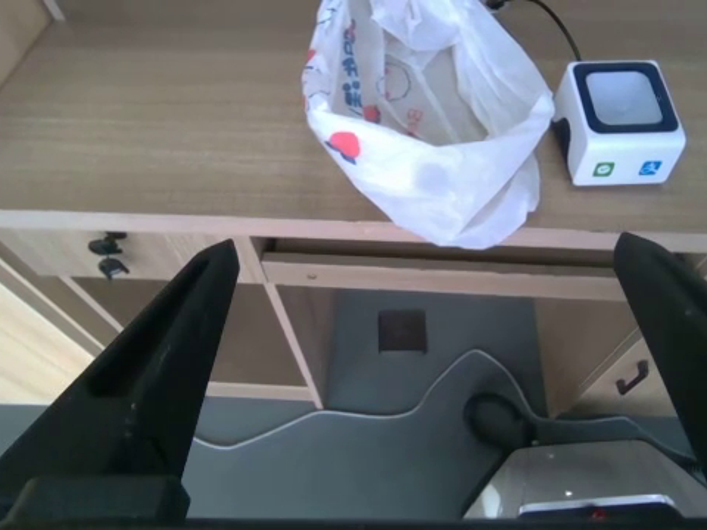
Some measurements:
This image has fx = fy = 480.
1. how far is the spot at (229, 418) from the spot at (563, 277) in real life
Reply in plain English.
roughly 31.9 inches
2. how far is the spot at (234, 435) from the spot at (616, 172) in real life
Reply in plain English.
roughly 35.9 inches
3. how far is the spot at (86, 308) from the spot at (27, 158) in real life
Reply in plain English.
roughly 11.1 inches
